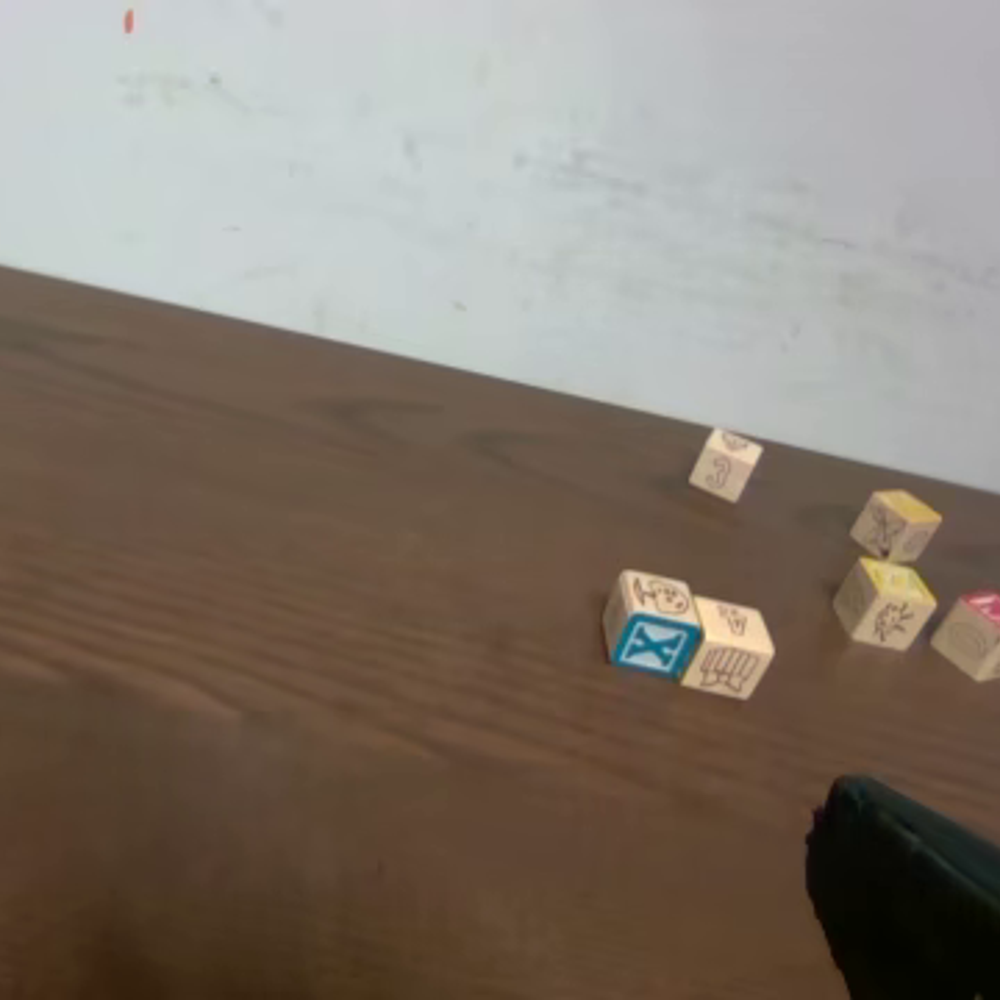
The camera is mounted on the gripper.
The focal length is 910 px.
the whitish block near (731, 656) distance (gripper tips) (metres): 0.313
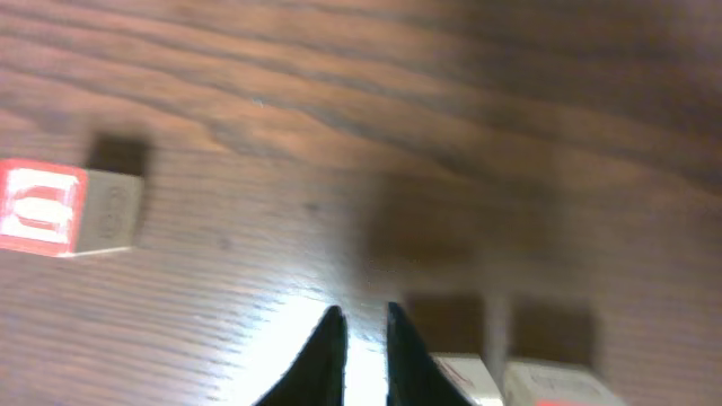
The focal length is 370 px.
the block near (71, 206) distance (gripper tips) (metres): 0.104
